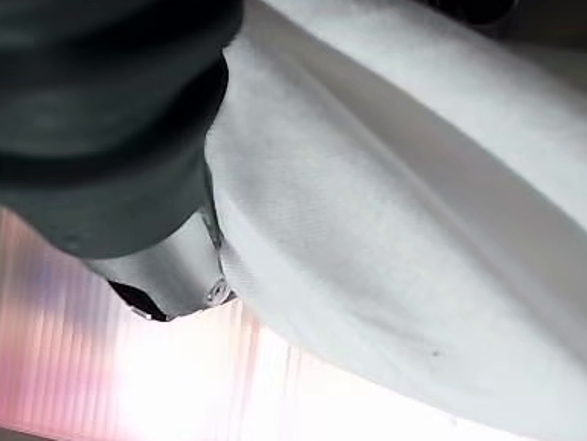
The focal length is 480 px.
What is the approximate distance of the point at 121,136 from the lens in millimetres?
79

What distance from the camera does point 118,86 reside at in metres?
0.070

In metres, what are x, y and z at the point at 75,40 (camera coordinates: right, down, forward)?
(-0.028, -0.023, 0.063)

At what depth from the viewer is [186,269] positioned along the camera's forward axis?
0.111 m

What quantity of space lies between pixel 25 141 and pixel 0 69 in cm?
1.4

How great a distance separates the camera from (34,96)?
6.7 cm

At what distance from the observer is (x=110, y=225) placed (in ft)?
0.320

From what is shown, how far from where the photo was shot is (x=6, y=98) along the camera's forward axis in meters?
0.066

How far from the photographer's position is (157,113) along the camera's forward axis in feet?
0.263

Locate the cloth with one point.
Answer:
[450, 269]

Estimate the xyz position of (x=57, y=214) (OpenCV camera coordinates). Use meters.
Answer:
(-0.044, -0.001, 0.091)

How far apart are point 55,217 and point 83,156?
2.0 cm

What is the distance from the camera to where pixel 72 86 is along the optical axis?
0.220 ft
